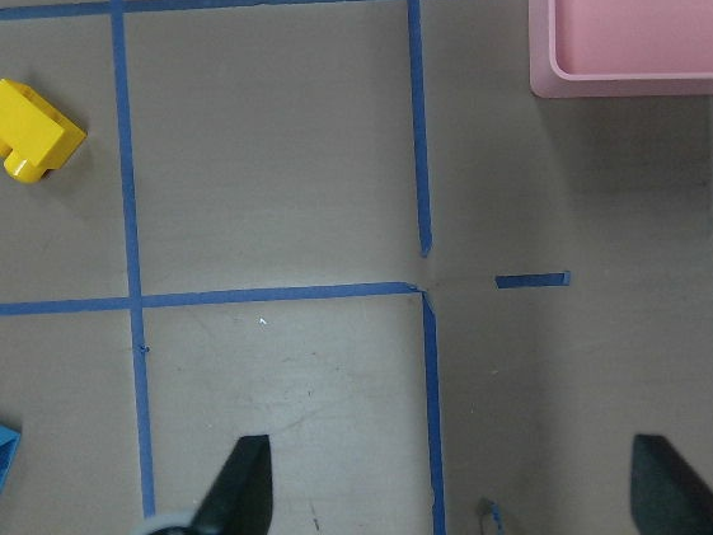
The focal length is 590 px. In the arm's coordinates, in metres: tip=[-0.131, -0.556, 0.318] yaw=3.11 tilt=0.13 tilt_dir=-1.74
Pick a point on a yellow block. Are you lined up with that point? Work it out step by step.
Yellow block: pixel (38, 137)
Where the gripper would land: (422, 307)
Gap right in the picture ≈ -0.291 m
Gap up in the picture ≈ 0.139 m
Picture right, in the arm's axes = (cos(yaw), sin(yaw)) = (cos(3.11), sin(3.11)) = (-1.000, 0.032)
Picture up, in the arm's axes = (-sin(yaw), cos(yaw)) = (-0.032, -1.000)
Move = gap right × picture right + gap up × picture up = -0.291 × (-1.000, 0.032) + 0.139 × (-0.032, -1.000) = (0.287, -0.148) m
Goal = tip + move = (-0.131, -0.556) + (0.287, -0.148) = (0.156, -0.704) m
Distance to move = √(0.287² + (-0.148)²) = 0.323 m
Lined up (within 0.02 m)? 0.323 ≥ 0.02, so no
